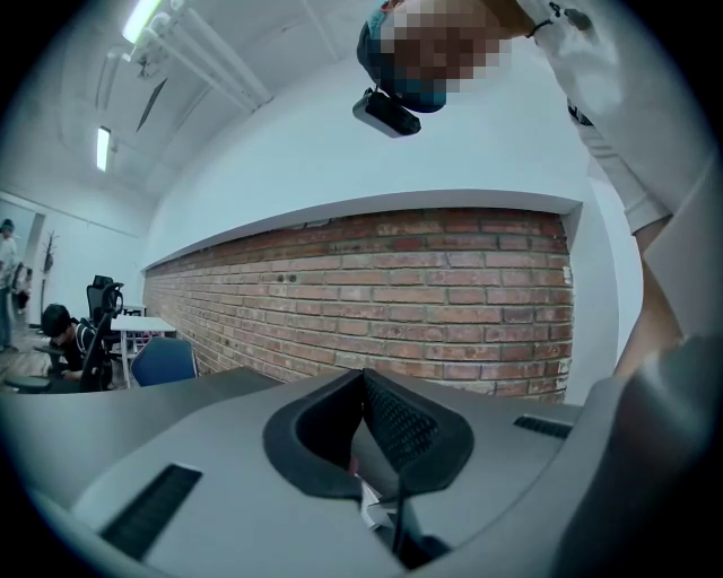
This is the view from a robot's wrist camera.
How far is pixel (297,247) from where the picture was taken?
69.8 cm
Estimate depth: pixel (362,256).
60.0 cm
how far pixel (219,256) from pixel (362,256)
97.2 cm
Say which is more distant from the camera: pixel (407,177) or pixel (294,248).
pixel (294,248)
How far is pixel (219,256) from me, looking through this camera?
90.9 cm
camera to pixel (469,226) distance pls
50.4 cm
